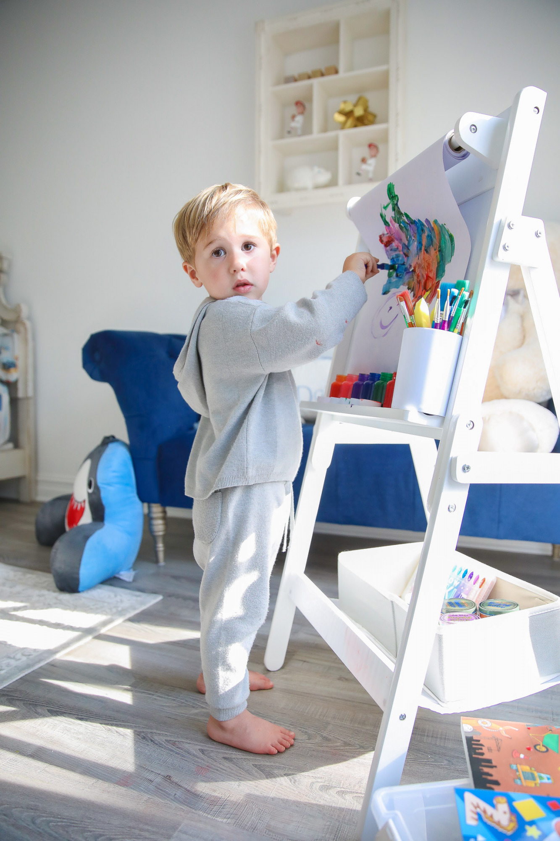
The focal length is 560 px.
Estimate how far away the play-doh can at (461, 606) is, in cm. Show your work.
Opposite edges: (442, 606), (476, 605)
Real size ~ 5.4 cm
Size in pixels = sqrt((476 - 442)**2 + (606 - 605)**2) = 34 px
Depth = focal length * real size / size in pixels = 560 * 5.4 / 34 = 88.9 cm
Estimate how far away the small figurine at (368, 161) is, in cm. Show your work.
Opposite edges: (372, 142), (363, 180)
Real size ~ 13.4 cm
Size in pixels = sqrt((372 - 363)**2 + (180 - 142)**2) = 39 px
Depth = focal length * real size / size in pixels = 560 * 13.4 / 39 = 192.4 cm
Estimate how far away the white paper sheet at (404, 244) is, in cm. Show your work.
Opposite edges: (451, 132), (348, 366)
Real size ~ 38.0 cm
Size in pixels = sqrt((451 - 348)**2 + (366 - 132)**2) = 256 px
Depth = focal length * real size / size in pixels = 560 * 38.0 / 256 = 83.1 cm
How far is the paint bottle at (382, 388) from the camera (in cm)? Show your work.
Opposite edges: (387, 372), (375, 401)
Real size ~ 4.4 cm
Size in pixels = sqrt((387 - 375)**2 + (401 - 372)**2) = 31 px
Depth = focal length * real size / size in pixels = 560 * 4.4 / 31 = 79.5 cm
